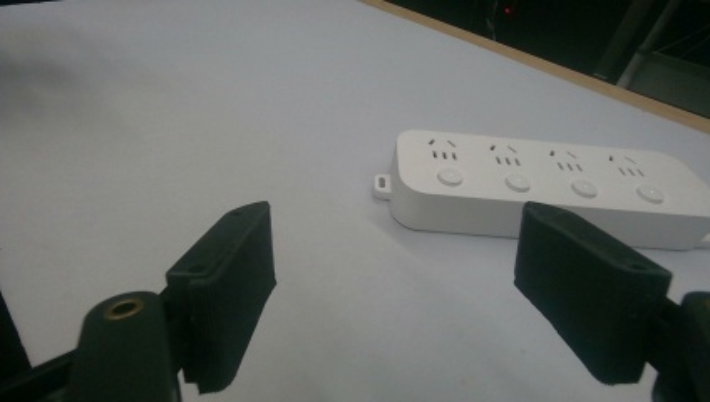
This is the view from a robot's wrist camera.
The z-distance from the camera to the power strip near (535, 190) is 21.5 cm.
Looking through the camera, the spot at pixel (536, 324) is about 18.6 cm away.
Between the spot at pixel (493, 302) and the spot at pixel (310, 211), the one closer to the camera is the spot at pixel (493, 302).
